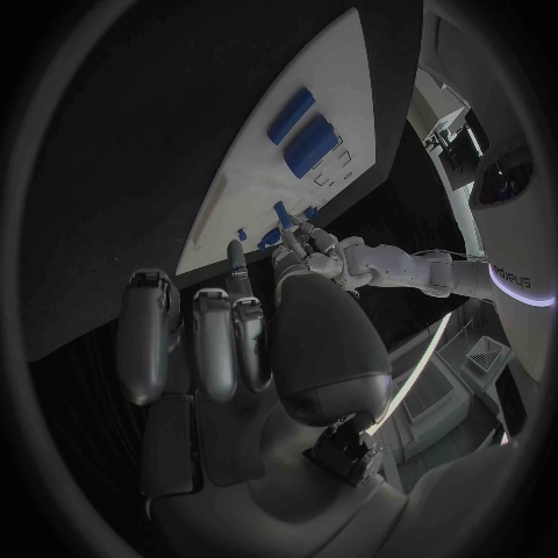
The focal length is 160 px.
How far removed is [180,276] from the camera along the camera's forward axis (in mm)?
302

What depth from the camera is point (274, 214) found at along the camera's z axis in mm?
288

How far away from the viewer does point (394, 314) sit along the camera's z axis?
110.0cm

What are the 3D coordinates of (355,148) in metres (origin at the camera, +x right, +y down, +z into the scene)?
(0.137, -0.178, 0.213)

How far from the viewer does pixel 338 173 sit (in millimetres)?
274

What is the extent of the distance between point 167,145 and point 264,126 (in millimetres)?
83

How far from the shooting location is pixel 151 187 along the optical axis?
0.108 m

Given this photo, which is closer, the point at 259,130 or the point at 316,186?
the point at 259,130

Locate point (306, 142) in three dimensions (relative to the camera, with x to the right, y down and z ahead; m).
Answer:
(0.032, -0.113, 0.138)

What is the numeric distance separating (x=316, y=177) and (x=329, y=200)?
21.7 cm

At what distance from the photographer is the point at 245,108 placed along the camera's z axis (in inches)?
3.90

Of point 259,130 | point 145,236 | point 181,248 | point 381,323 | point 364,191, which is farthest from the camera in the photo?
point 381,323

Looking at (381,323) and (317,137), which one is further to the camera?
(381,323)

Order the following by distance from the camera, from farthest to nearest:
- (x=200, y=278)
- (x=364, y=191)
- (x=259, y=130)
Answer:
(x=364, y=191) → (x=200, y=278) → (x=259, y=130)

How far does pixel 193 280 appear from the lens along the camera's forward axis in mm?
372

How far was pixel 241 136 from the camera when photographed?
0.115 meters

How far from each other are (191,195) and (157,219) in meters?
0.045

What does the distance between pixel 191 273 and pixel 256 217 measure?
19.1 cm

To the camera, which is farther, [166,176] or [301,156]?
[301,156]

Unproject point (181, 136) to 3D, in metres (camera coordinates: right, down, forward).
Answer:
(-0.072, -0.088, 0.090)

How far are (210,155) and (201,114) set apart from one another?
3.9 centimetres

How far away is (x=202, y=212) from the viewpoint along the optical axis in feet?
0.562

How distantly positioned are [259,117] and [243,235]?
0.157 meters
